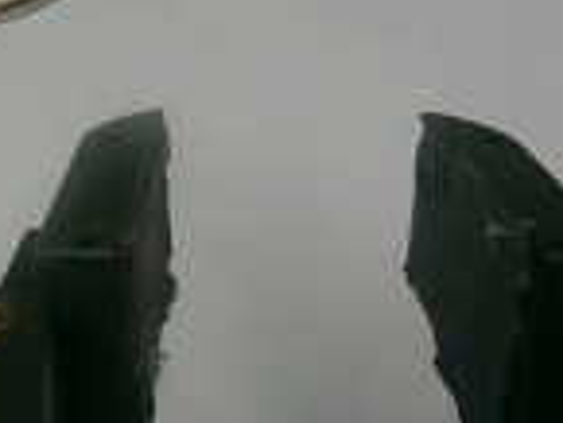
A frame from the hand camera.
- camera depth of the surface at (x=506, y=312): 3 in
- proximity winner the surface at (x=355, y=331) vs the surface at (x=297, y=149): the surface at (x=355, y=331)
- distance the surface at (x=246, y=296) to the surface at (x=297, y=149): 2 in
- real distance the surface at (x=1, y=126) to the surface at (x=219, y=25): 3 in
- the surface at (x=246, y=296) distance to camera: 9 in
